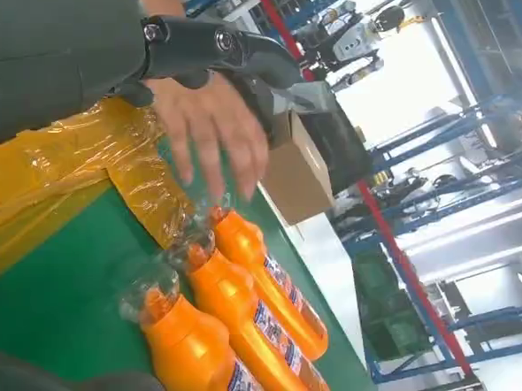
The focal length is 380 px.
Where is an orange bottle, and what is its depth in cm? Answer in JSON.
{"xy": [239, 238], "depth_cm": 51.0}
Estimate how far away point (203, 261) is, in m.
0.435
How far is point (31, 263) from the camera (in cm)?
30.0
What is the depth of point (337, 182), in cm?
174.5
